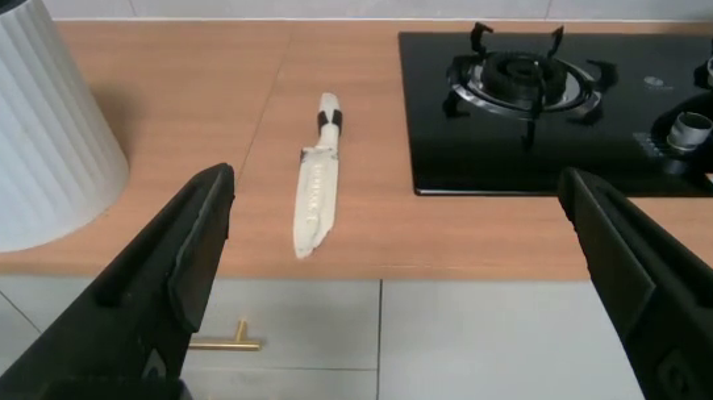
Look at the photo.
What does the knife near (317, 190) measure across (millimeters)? About 40 mm, judging by the image.
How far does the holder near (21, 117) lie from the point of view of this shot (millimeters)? Around 348 mm.
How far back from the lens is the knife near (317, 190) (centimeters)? It's roughly 44 cm from the lens.
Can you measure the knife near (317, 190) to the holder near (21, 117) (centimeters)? 26 cm or so.
